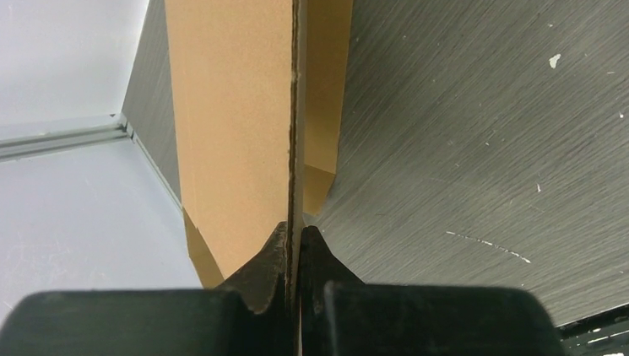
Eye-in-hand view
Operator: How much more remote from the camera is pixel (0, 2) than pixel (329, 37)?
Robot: Pixel (0, 2) is farther by 8.6 centimetres.
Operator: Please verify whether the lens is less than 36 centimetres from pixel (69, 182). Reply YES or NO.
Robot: NO
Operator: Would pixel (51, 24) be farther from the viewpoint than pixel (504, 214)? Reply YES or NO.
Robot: YES
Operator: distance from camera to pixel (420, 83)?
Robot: 36.8 centimetres from the camera.
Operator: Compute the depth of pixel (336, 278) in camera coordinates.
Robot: Maybe 8.8 centimetres.
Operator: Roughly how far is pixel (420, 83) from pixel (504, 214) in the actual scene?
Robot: ~15.0 centimetres
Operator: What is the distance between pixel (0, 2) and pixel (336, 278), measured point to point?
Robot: Straight line: 66.6 centimetres.
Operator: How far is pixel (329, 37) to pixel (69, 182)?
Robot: That's roughly 62.5 centimetres.
